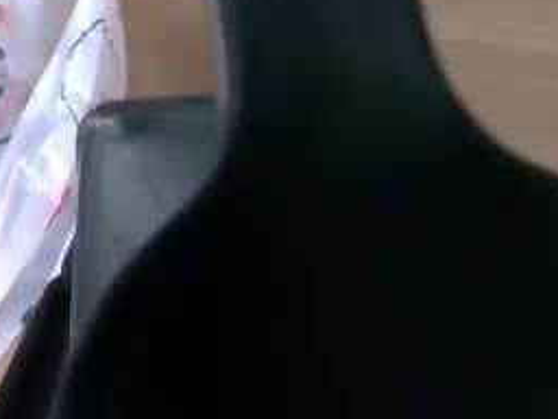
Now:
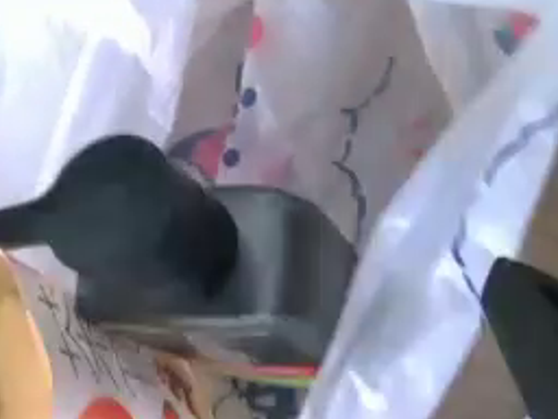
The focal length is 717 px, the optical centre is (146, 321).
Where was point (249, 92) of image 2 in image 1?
[0, 51]
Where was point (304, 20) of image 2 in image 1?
[26, 5]
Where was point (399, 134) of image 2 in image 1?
hidden
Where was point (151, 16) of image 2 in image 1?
out of view
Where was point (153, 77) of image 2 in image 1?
out of view
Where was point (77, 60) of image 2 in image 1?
out of view
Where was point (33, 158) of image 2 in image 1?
out of view
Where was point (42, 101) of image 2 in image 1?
out of view
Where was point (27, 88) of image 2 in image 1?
out of view
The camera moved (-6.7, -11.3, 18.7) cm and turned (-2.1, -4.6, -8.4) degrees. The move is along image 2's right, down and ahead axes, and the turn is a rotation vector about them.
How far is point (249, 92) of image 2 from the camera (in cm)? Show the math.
Match in image 1: (0, 51)
Lens distortion: small
Without the rotation = (0, 51) rotated by (2.1, 4.6, 8.4) degrees = (100, 9)
Parallax in x = 100 - 249 = -149 px
Pixels from centre = 100 - 146 = -46 px
Depth = (focal length * move right - pixels from centre * move ahead) / parallax = (717 * (-6.7) - (-46) * 18.7) / (-149) = (-4803.9 - (-860.2)) / (-149) = -3943.7 / (-149) = 26.5 cm
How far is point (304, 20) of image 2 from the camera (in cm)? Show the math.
Match in image 1: (26, 5)
Lens distortion: small
Without the rotation = (26, 5) rotated by (2.1, 4.6, 8.4) degrees = (132, -34)
Parallax in x = 132 - 304 = -172 px
Pixels from centre = 132 - 146 = -14 px
Depth = (focal length * move right - pixels from centre * move ahead) / parallax = (717 * (-6.7) - (-14) * 18.7) / (-172) = (-4803.9 - (-261.8)) / (-172) = -4542.1 / (-172) = 26.4 cm
